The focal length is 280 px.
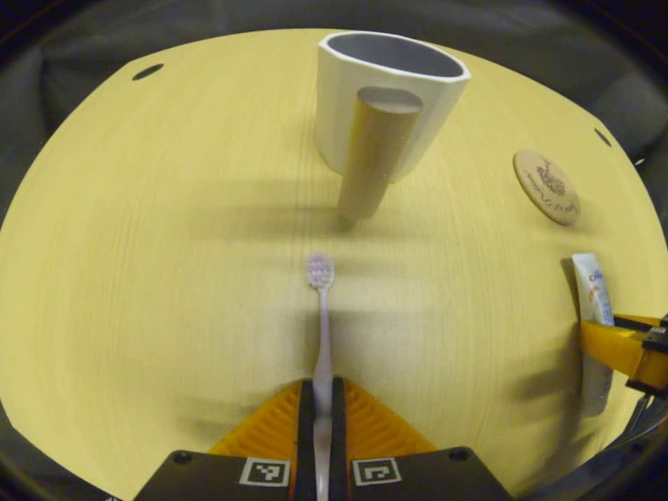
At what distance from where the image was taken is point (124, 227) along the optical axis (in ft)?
0.506

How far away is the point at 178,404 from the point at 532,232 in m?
0.288

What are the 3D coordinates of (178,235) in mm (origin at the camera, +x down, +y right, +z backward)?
(-13, -100, -154)

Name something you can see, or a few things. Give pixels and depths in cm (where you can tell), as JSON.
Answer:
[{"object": "toothbrush", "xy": [322, 335], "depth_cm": 13.8}, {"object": "white cup", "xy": [390, 103]}, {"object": "toothpaste", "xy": [593, 301]}, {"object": "coaster", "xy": [547, 187]}, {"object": "wooden desktop", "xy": [154, 284], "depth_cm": 14.2}]

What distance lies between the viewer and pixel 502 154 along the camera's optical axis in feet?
0.666

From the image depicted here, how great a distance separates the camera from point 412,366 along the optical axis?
0.451 ft

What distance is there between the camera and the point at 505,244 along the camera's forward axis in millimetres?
169

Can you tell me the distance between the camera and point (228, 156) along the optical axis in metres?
0.178

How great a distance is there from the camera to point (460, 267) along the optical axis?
160 mm

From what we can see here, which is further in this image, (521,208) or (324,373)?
(521,208)

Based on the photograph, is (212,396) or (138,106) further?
(138,106)

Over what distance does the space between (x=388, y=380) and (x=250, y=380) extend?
0.078 metres

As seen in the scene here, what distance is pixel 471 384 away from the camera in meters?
0.134

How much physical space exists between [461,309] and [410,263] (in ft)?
0.152

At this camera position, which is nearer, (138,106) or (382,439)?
(382,439)

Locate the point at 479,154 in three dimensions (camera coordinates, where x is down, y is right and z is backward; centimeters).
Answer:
(-9.7, 12.7, -19.8)

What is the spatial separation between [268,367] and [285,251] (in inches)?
2.98

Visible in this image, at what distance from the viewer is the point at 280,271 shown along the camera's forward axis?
0.151 metres
